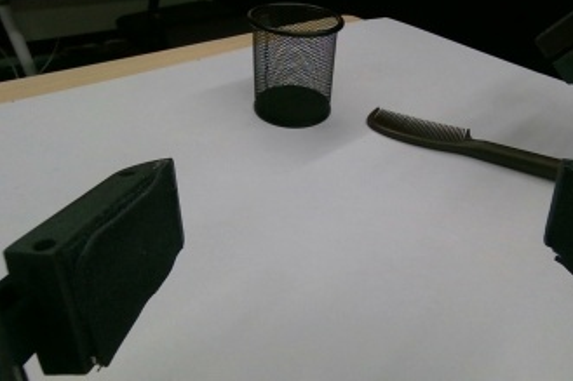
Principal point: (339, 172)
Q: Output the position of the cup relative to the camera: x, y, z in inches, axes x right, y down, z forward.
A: (-1.8, -4.5, 12.9)
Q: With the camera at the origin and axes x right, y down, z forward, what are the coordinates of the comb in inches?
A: (4.0, -1.4, 15.3)
